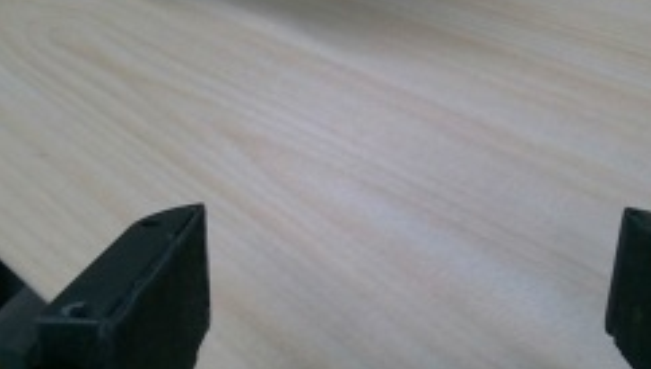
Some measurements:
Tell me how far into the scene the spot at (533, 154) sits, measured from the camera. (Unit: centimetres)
Looks like 15.1 cm.

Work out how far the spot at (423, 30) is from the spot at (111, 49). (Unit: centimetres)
My estimate is 11.2 cm.

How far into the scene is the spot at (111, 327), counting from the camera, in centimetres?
Roughly 6.3 cm.

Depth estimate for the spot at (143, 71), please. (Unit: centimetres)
Approximately 20.5 cm.

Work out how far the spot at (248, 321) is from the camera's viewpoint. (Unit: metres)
Looks like 0.140 m.

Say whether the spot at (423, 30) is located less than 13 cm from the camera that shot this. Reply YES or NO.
NO

